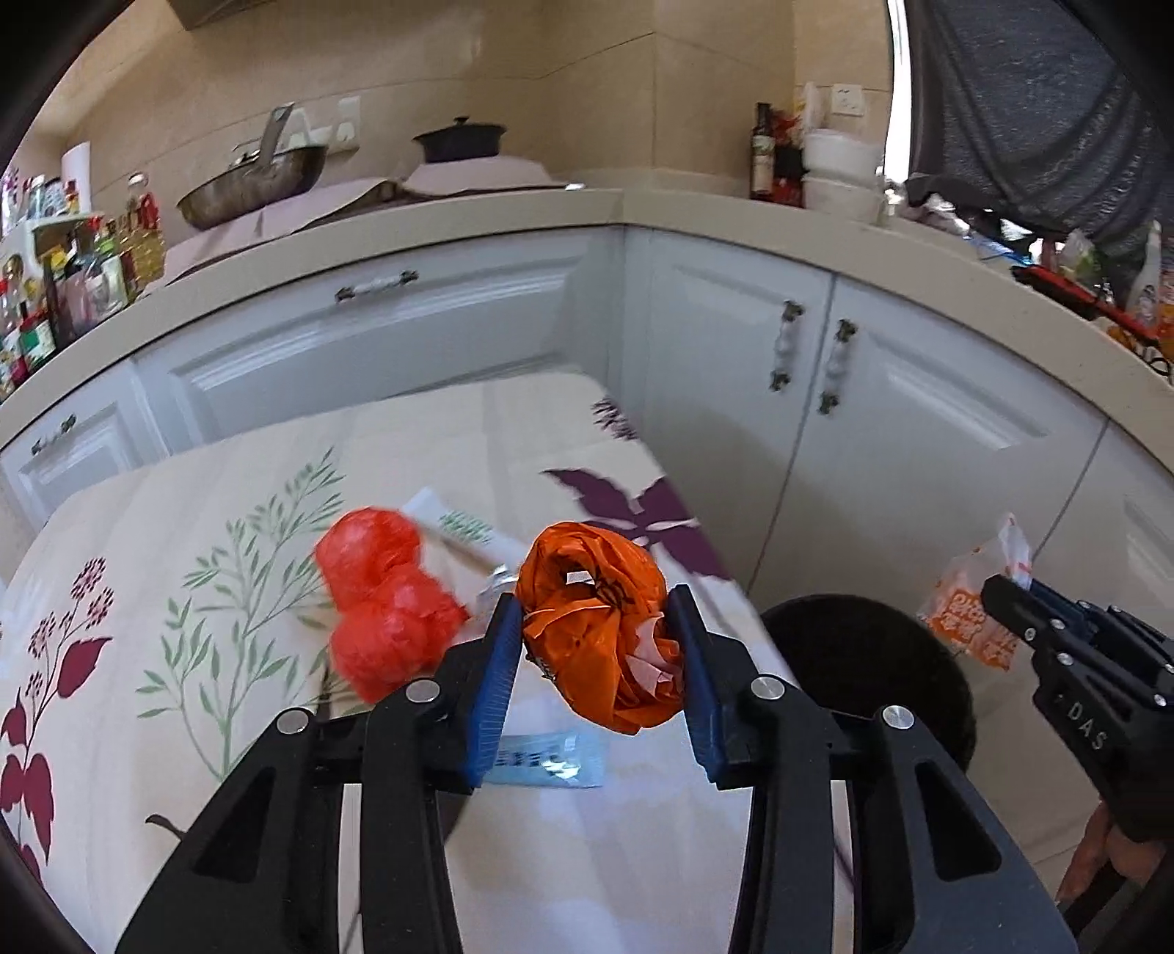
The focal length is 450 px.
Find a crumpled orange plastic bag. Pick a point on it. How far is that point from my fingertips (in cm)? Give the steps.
Where the fingertips would meet: at (592, 610), depth: about 13.1 cm
Crumpled orange plastic bag: at (599, 617), depth: about 10.3 cm
Ahead = object depth - fingertip depth = 10.3 - 13.1 = -2.8 cm
Right of the fingertips: about 0.2 cm
Down from the fingertips: about -0.6 cm
Straight-line distance = sqrt(ahead^2 + right^2 + down^2) = sqrt((-2.8)^2 + 0.2^2 + (-0.6)^2) = 2.9 cm
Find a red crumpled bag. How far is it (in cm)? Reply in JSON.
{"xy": [382, 595], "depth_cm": 16.6}
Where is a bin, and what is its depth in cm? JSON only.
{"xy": [866, 646], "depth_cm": 41.8}
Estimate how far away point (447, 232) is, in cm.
52.4
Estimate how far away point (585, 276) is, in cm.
69.6
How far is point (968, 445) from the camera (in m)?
0.34
